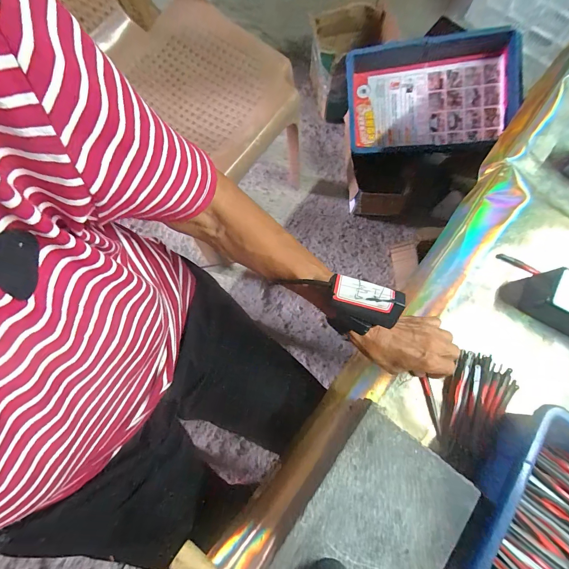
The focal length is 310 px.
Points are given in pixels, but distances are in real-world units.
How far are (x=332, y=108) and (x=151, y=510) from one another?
1092mm

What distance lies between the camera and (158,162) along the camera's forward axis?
0.205 m

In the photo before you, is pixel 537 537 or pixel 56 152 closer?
pixel 56 152

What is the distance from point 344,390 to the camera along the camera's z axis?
0.394 meters

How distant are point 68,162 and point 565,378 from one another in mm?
530

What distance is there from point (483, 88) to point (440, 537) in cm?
101.9

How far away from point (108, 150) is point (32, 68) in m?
0.045

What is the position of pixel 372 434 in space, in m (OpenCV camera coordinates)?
(0.088, 0.150, 0.307)

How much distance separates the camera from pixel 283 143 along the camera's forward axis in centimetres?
105.1

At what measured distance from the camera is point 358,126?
91.6cm

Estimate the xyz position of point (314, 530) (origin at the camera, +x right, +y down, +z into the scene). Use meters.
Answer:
(0.029, 0.232, 0.287)

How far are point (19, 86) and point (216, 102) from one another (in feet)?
1.885

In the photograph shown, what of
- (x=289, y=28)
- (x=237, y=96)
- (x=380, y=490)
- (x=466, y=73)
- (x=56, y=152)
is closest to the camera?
(x=56, y=152)

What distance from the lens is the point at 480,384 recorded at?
0.359 m

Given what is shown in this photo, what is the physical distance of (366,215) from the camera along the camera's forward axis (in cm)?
100.5

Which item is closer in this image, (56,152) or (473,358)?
(56,152)

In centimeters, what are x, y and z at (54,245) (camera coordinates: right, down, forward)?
(-13.8, -2.3, 19.2)

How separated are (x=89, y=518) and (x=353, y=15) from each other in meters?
1.254

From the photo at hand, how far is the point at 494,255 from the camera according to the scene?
0.409 meters

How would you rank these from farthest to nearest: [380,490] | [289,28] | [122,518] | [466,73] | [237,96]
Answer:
1. [289,28]
2. [466,73]
3. [237,96]
4. [122,518]
5. [380,490]

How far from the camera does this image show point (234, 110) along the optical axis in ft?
2.053

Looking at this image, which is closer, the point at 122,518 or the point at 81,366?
the point at 81,366

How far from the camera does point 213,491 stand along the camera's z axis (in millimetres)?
408
